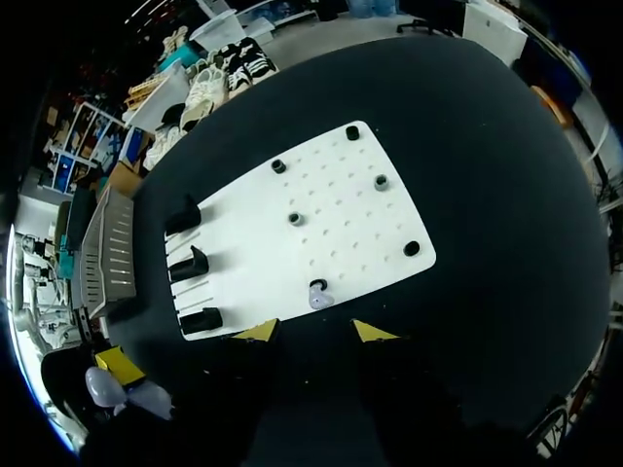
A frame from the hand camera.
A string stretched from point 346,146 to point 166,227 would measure 23 cm.
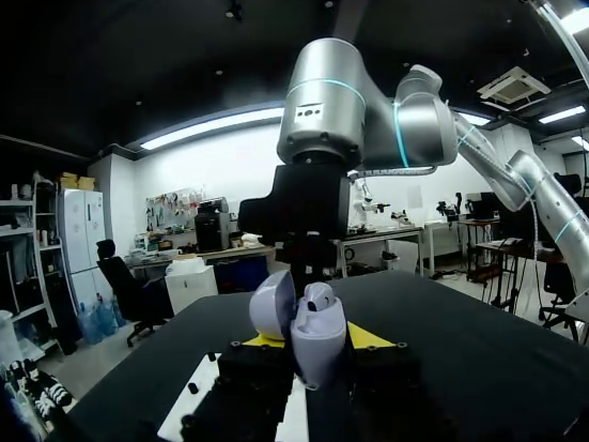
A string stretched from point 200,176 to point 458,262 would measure 431 cm.
